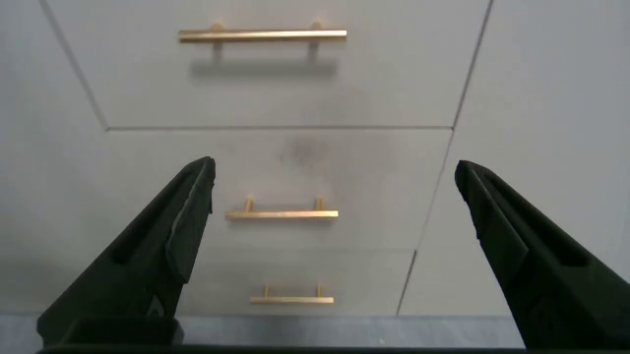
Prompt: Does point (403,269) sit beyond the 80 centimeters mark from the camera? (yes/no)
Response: no

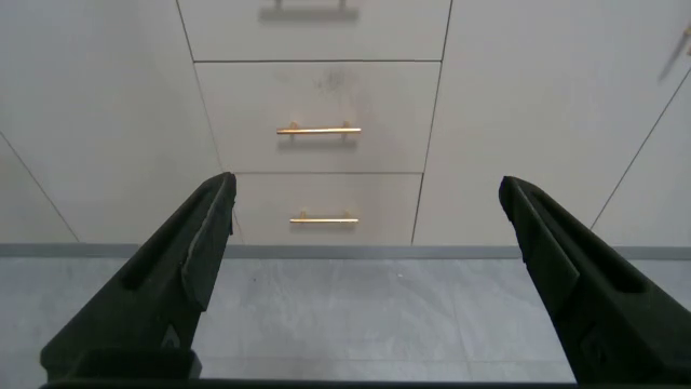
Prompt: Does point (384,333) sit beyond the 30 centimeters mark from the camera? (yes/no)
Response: yes

